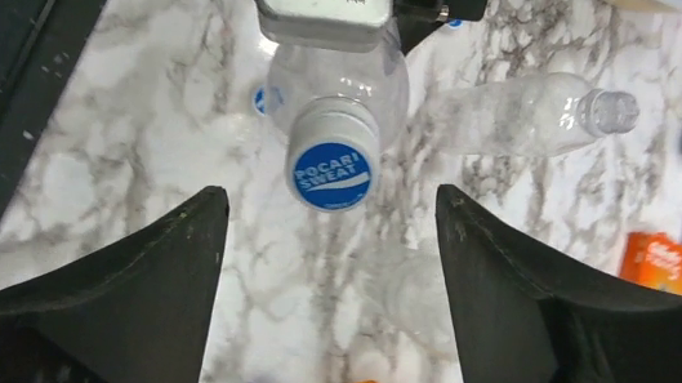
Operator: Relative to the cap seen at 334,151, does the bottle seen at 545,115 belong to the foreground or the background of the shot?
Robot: The background.
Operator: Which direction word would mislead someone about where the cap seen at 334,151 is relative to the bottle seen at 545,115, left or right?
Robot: Right.
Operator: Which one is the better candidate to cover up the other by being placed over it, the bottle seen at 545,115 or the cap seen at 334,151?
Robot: The bottle.
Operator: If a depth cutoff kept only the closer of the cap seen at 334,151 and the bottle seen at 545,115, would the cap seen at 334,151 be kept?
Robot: Yes.
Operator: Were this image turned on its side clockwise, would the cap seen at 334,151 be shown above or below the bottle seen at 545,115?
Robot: Above.
